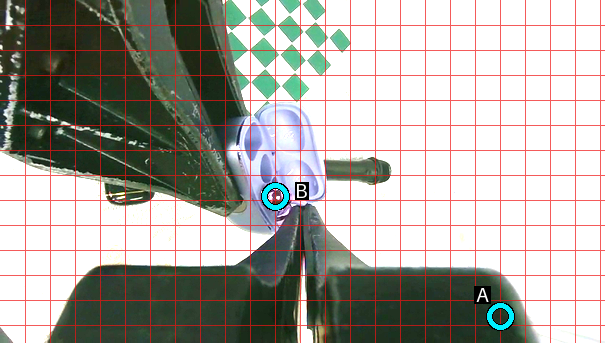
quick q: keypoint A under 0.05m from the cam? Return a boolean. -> True
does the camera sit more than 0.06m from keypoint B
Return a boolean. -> True
